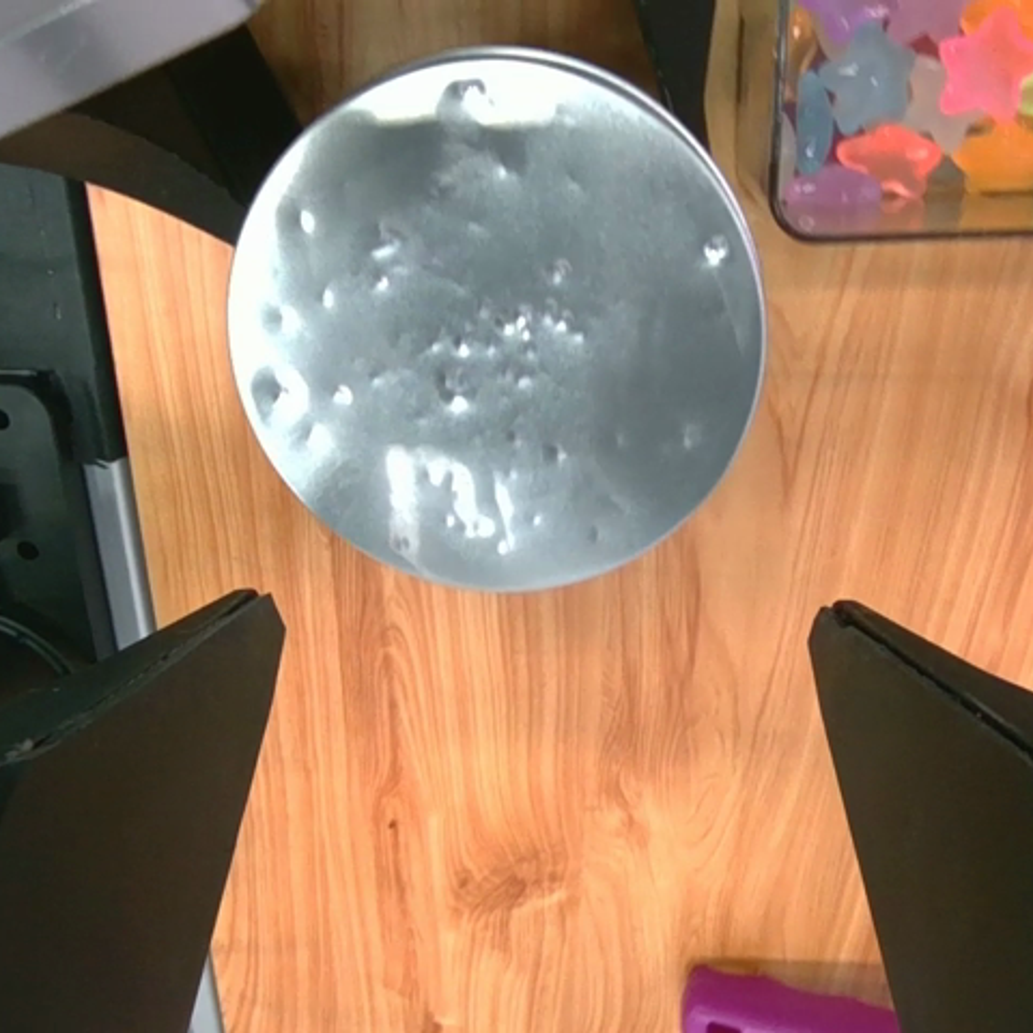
Question: Does the silver lid at (496, 323) stretch wider than 60 mm? Write 1 for yes and 0 for no.
Answer: 1

Question: Estimate depth: the silver lid at (496, 323). (Unit: mm) A rough figure will do. Leave out the unit.
Answer: 143

